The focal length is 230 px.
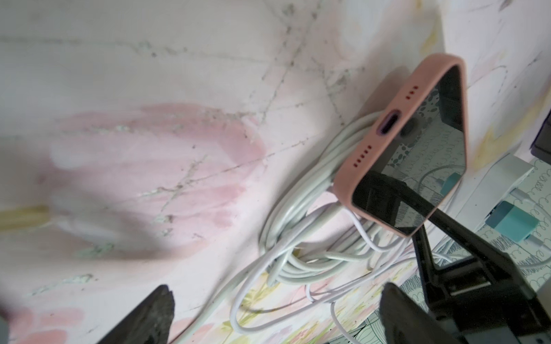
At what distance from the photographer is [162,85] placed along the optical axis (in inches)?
2.59

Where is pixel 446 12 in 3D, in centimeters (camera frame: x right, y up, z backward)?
(8.0, 7.0, -10.6)

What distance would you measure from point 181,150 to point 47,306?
0.256 ft

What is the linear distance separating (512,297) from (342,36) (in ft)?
0.671

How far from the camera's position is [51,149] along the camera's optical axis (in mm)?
62

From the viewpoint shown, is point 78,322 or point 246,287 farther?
point 246,287

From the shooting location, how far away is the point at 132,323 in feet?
0.241

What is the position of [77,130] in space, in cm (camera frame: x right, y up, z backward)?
(-5.3, 1.1, -6.2)

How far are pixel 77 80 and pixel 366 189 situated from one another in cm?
10.8

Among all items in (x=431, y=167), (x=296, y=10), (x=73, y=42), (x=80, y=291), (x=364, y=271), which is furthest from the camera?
(x=364, y=271)

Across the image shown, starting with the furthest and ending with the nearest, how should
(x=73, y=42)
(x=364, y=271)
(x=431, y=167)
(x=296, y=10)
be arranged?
1. (x=364, y=271)
2. (x=431, y=167)
3. (x=296, y=10)
4. (x=73, y=42)

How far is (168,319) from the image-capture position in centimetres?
9.3

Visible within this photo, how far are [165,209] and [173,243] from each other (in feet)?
0.069

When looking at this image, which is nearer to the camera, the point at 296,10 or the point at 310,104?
the point at 296,10

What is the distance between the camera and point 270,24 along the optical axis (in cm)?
7.1

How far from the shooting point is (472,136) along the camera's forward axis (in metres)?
0.221

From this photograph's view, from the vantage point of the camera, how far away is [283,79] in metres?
0.084

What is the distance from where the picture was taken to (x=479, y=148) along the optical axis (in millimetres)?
254

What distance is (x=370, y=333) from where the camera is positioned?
64.5 cm

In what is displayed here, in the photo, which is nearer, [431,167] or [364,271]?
[431,167]

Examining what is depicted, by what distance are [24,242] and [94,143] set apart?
0.039 metres

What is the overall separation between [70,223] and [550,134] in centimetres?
55.5

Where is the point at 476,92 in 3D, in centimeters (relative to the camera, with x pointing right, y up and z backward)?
(15.0, 5.5, -17.1)
